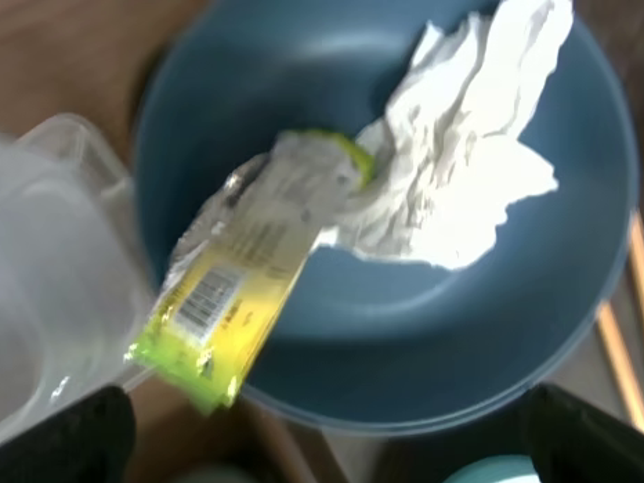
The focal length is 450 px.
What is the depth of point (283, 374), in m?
0.198
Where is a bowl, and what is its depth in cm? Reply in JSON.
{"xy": [409, 345], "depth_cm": 22.0}
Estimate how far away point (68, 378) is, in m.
0.238
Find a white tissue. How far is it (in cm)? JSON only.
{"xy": [458, 168], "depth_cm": 19.2}
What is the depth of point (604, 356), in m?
0.218
